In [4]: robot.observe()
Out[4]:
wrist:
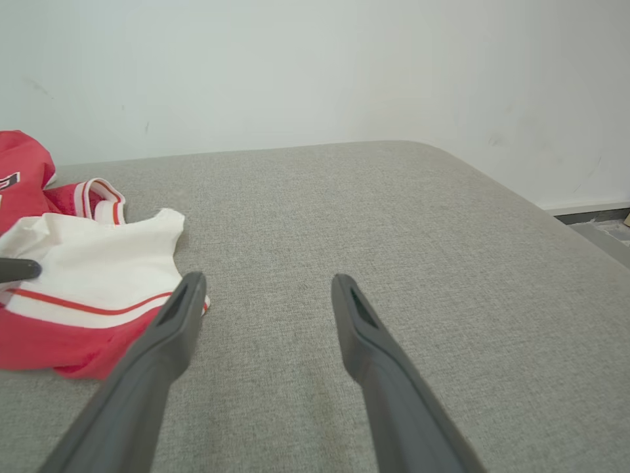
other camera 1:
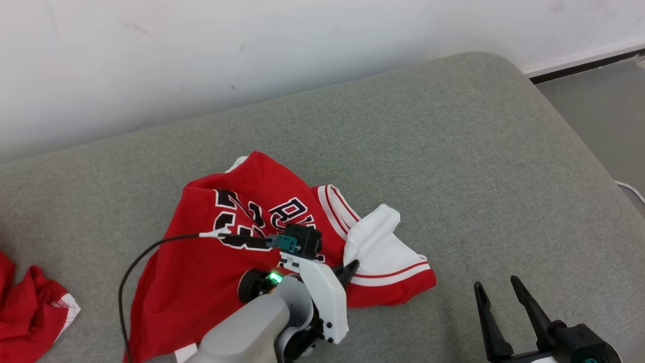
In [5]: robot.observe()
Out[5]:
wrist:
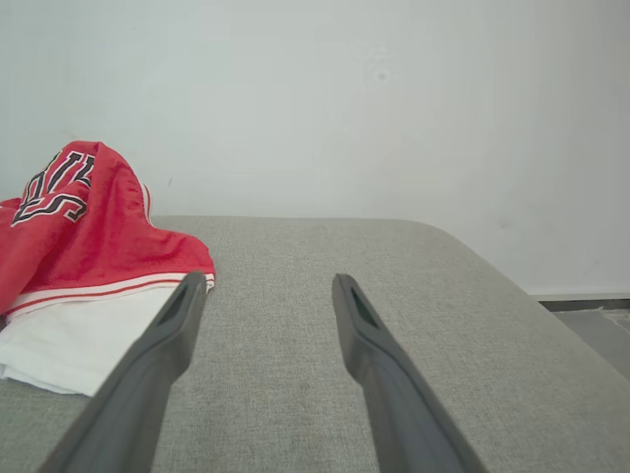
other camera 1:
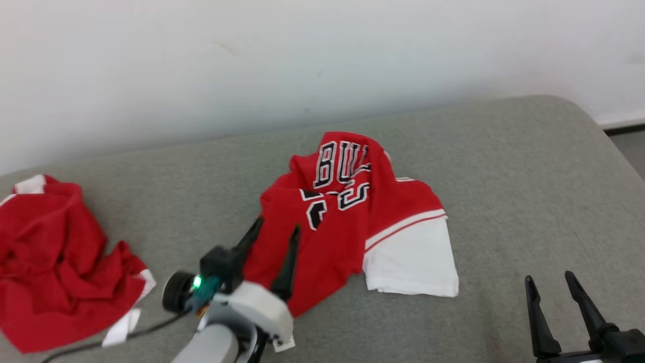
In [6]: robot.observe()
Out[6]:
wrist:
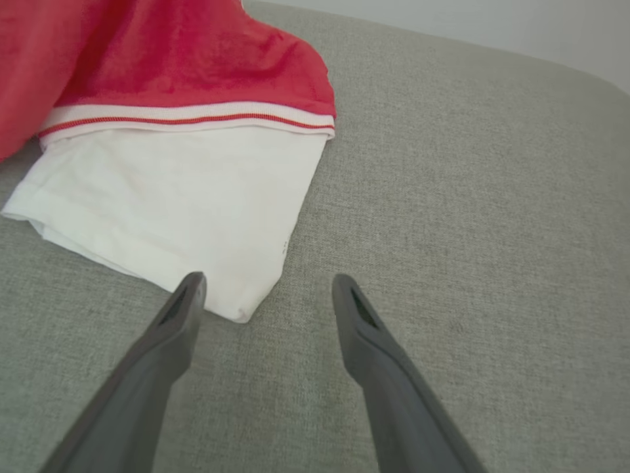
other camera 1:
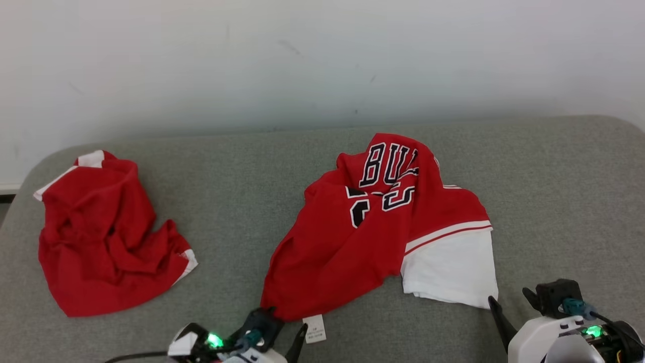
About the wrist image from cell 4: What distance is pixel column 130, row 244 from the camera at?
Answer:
Approx. 19.5 cm
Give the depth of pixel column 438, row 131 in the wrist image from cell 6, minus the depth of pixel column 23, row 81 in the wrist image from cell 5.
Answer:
-22.5 cm
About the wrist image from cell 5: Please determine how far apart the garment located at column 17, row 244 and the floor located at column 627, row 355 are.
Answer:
Approx. 121.2 cm
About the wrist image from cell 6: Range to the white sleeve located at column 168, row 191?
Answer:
Approx. 14.6 cm
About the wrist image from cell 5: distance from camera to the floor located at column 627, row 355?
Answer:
Approx. 85.9 cm
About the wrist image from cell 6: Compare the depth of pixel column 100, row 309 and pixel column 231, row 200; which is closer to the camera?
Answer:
Pixel column 100, row 309
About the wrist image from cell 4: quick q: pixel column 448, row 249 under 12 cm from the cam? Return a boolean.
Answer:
False
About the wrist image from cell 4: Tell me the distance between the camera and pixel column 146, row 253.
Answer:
Approx. 20.1 cm
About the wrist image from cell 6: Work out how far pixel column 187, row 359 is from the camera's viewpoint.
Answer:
Approx. 8.0 cm
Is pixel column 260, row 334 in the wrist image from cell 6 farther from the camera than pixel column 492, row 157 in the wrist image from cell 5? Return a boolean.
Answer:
False
